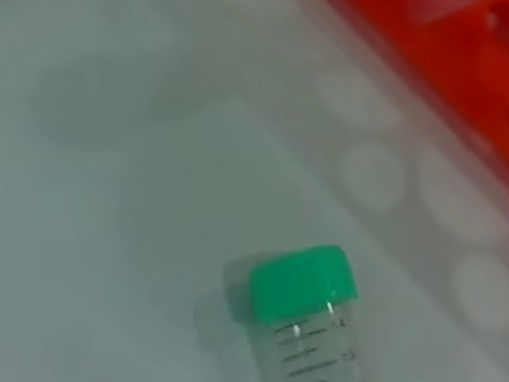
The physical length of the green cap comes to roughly 0.02 meters.
